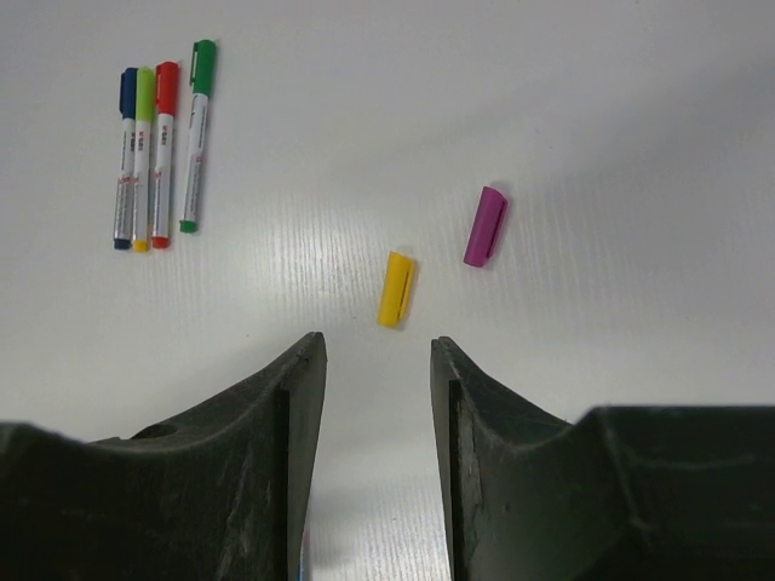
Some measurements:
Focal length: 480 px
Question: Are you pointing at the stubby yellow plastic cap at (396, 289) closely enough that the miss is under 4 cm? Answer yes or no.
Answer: No

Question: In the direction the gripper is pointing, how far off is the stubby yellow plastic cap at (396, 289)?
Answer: 85 mm

